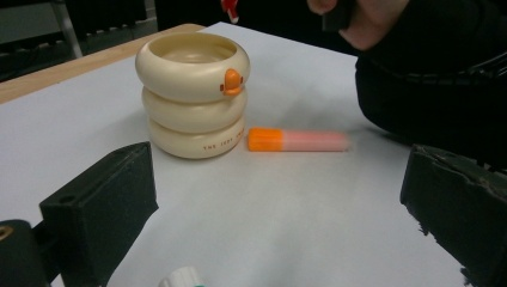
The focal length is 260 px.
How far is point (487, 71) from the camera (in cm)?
21.6
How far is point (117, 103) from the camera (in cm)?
32.7
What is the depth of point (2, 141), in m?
0.257
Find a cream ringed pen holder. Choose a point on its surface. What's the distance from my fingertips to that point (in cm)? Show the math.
Where the fingertips would meet: at (275, 161), depth ≈ 11.4 cm
Cream ringed pen holder: at (193, 65), depth ≈ 20.5 cm
Ahead = object depth − fingertip depth = 20.5 − 11.4 = 9.1 cm
Right of the fingertips ≈ -5.7 cm
Down from the fingertips ≈ -7.0 cm
Distance = √(ahead² + right² + down²) = √(9.1² + (-5.7)² + (-7.0)²) = 12.8 cm
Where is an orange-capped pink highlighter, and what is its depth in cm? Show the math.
Position in the image: (268, 140)
Opposite edges: (248, 139), (348, 139)
Span in the image = 348 − 248 = 100 px
Physical span ≈ 11.5 cm
Distance from the camera = focal length × physical span ÷ span in the image = 260 × 11.5 ÷ 100 = 29.9 cm
